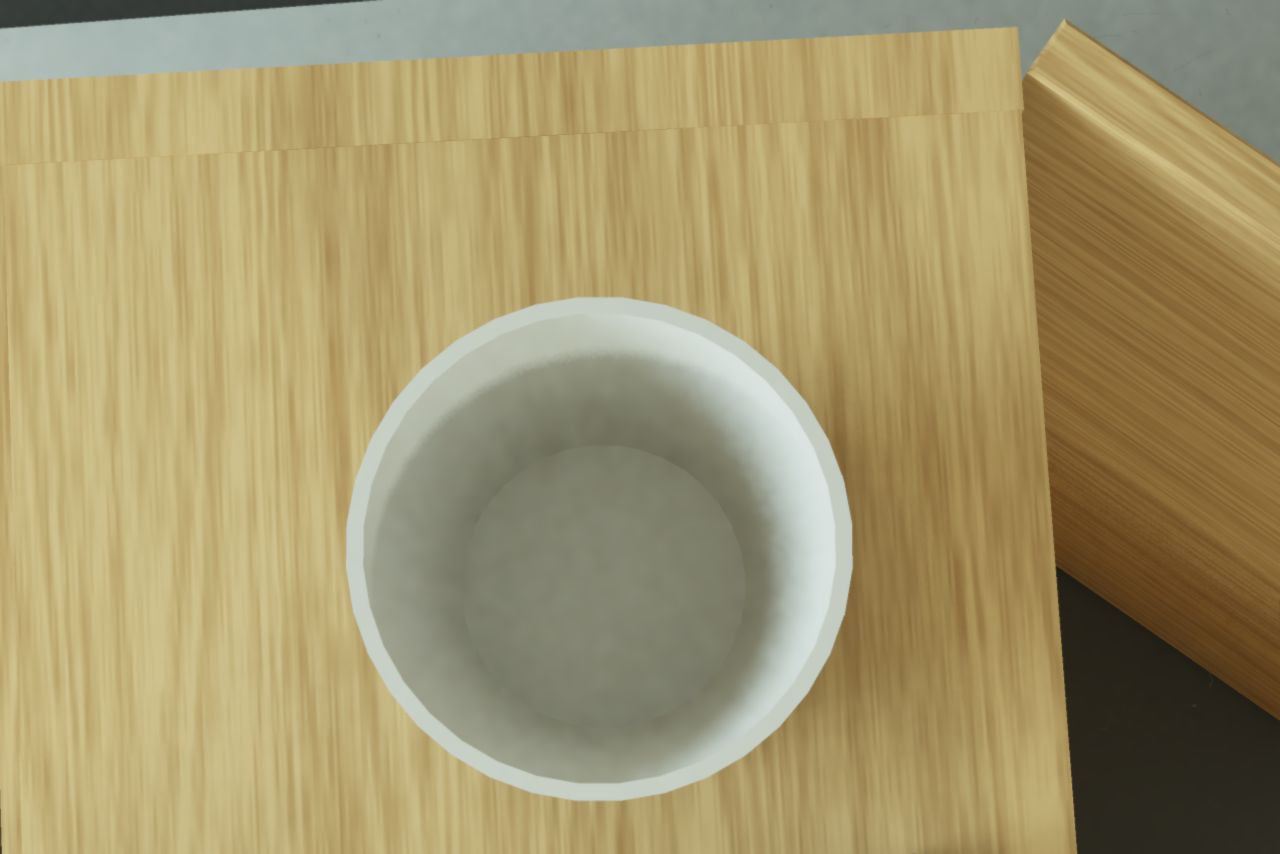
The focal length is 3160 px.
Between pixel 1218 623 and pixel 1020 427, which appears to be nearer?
pixel 1020 427

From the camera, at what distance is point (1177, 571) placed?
1.013m

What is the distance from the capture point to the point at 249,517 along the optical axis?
2.085 feet

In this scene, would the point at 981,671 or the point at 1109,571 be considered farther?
the point at 1109,571

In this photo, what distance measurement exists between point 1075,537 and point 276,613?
492 mm

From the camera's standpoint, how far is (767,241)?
2.112 ft

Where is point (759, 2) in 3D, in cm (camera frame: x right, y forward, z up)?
(7.1, 186.9, 25.1)

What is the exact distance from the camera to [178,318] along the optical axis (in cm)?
64.1

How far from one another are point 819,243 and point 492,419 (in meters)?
0.087

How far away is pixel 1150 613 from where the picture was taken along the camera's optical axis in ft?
3.641

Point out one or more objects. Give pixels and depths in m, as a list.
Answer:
- cup (599, 549): 0.631 m

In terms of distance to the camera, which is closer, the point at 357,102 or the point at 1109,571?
the point at 357,102

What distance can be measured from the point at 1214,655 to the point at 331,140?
54.6 centimetres

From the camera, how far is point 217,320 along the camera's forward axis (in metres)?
0.641

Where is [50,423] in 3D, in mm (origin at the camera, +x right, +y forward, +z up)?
(-119, 638, 1)

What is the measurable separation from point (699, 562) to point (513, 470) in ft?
0.136

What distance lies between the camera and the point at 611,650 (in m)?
0.628

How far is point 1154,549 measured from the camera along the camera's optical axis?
100.5cm
